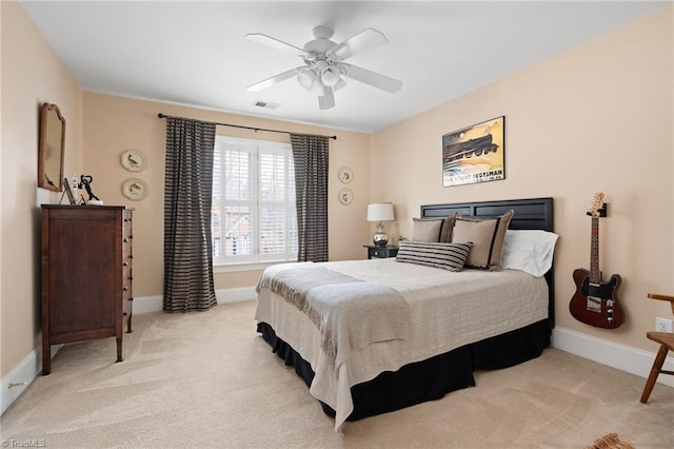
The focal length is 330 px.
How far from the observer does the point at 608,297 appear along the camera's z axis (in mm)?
2461

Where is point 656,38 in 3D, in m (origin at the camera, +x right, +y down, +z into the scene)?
(2.24, -1.30, 2.30)

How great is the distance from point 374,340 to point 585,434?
3.88 ft

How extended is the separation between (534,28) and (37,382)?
4432 mm

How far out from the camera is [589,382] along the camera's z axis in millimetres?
2268

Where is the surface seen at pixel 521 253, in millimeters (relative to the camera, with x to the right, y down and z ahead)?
(1647, 258, 2918)

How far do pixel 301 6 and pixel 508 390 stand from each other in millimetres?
2943

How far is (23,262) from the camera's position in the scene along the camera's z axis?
2270 mm

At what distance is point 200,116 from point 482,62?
337cm

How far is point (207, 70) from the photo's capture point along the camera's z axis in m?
3.21

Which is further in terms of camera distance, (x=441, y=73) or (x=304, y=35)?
(x=441, y=73)

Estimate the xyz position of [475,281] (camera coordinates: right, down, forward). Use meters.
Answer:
(1.03, 0.43, 2.43)

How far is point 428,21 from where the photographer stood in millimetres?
2426

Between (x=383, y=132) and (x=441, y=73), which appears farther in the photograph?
(x=383, y=132)

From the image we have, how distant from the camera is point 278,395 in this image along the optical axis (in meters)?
2.12

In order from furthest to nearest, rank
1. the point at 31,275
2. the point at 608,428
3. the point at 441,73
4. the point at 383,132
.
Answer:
1. the point at 383,132
2. the point at 441,73
3. the point at 31,275
4. the point at 608,428

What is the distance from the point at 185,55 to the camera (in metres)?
2.91

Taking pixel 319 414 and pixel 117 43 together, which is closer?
pixel 319 414

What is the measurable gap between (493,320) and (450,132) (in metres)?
2.39

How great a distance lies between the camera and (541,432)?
1.74 meters

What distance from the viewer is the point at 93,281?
2.54 m

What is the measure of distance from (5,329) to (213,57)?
8.28 ft

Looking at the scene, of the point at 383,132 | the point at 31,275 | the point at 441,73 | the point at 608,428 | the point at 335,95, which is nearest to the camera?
the point at 608,428
